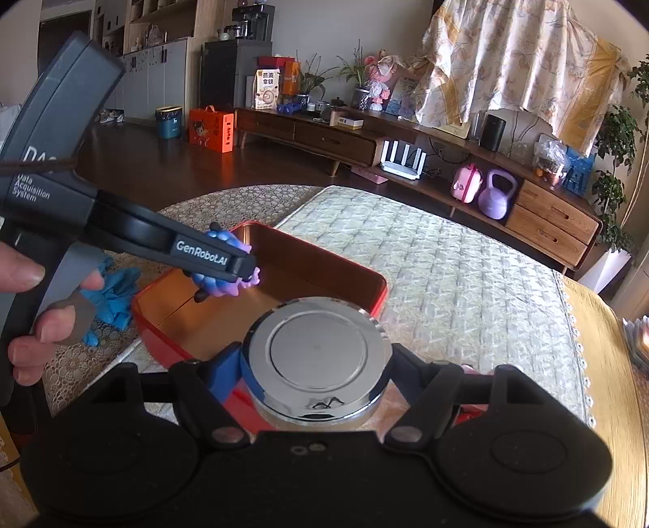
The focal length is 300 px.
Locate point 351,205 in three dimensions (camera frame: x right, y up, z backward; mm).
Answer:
(59, 127, -526)

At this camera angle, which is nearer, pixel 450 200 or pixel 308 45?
pixel 450 200

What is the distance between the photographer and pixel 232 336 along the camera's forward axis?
290 millimetres

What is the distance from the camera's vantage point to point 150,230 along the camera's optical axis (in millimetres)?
109

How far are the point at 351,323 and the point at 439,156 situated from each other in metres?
1.925

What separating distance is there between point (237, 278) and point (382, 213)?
0.412 meters

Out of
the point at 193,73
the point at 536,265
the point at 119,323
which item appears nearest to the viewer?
the point at 119,323

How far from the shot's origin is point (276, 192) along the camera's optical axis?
1.856 ft

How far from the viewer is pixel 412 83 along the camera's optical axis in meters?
1.521

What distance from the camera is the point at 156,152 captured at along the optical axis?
2.078 metres

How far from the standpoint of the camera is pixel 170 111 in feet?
7.183

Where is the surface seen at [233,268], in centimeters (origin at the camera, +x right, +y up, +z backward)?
(-4.4, 0.4, -15.2)

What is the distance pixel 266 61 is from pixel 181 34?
4.018 ft

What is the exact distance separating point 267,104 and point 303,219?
1914mm

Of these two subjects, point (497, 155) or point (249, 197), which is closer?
point (249, 197)

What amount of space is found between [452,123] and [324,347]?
1812 millimetres

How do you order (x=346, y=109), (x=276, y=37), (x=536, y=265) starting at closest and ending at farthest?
(x=536, y=265), (x=346, y=109), (x=276, y=37)

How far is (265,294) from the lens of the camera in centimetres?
34.3

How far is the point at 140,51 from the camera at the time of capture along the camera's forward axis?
2231mm

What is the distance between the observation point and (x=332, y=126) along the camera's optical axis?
1672 mm

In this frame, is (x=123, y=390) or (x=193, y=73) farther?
(x=193, y=73)

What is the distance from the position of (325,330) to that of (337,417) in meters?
0.034

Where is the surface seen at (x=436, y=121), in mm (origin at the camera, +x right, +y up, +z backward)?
(697, 918, -1518)
